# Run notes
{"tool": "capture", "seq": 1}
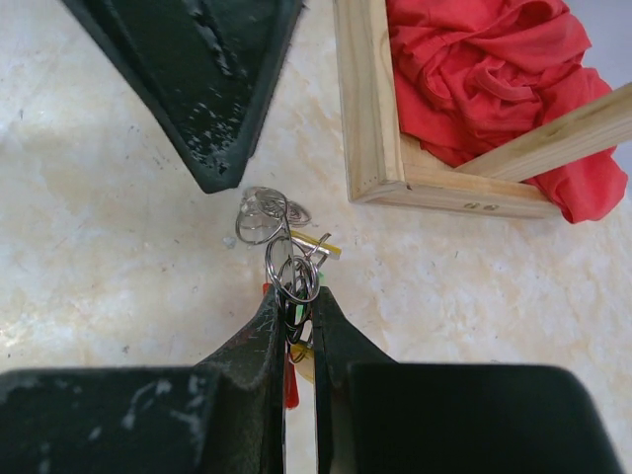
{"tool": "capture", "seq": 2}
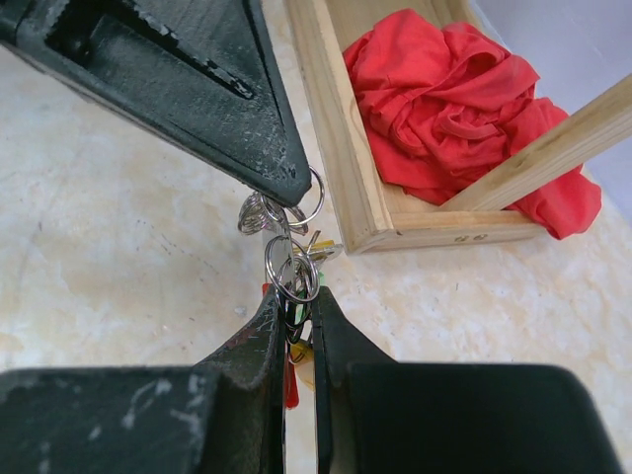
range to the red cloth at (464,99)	345 mm
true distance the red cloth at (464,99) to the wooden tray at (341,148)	124 mm
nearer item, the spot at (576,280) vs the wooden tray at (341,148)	the wooden tray at (341,148)
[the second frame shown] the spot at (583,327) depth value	409 mm
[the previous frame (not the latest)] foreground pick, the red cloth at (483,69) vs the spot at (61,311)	the spot at (61,311)
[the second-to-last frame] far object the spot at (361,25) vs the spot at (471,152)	the spot at (471,152)
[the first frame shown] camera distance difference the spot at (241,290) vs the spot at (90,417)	227 mm
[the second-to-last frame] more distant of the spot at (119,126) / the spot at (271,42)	the spot at (119,126)
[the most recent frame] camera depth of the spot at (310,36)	373 mm
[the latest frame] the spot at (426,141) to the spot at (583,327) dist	270 mm
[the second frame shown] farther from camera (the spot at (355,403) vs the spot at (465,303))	the spot at (465,303)
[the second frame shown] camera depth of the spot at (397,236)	306 mm
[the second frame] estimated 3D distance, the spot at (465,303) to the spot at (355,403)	357 mm
